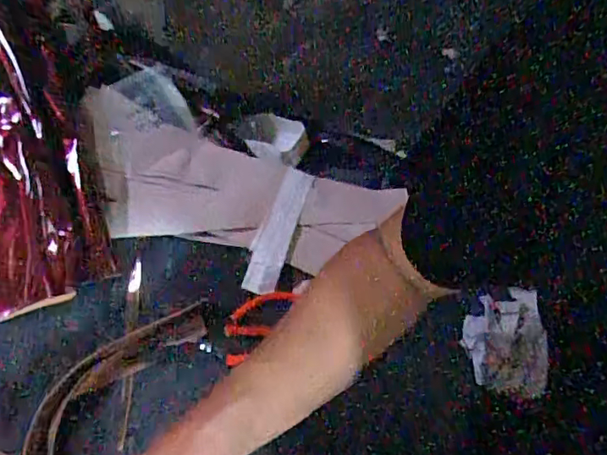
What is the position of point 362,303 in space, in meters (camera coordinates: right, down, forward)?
(0.044, 0.056, 0.395)

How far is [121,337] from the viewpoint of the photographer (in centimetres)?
56.9

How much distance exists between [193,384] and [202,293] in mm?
104

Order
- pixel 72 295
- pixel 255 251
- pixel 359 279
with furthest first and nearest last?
pixel 255 251 → pixel 72 295 → pixel 359 279

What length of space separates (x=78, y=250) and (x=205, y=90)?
27.0cm

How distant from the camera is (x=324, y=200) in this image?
0.667 metres

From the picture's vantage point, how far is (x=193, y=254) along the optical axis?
62.7 centimetres

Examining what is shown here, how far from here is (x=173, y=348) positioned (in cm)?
57.0

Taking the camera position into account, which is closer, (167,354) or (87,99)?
(167,354)

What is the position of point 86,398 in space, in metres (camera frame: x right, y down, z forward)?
(-0.222, 0.176, 0.531)

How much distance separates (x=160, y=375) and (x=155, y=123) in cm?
33.3

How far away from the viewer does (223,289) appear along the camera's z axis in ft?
2.018

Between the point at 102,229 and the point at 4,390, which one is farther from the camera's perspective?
the point at 102,229

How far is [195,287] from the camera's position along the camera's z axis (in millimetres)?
611

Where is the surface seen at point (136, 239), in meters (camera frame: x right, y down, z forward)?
(-0.202, 0.015, 0.631)

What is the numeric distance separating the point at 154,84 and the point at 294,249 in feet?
0.995

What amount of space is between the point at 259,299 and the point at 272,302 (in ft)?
0.050

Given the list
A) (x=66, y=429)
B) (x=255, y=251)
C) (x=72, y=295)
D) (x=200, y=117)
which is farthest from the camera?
(x=200, y=117)

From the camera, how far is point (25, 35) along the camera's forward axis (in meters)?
0.631

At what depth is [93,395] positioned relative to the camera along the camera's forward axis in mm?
532

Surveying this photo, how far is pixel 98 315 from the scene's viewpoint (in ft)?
1.882

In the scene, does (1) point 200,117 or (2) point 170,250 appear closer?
(2) point 170,250

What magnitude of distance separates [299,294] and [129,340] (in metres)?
0.199
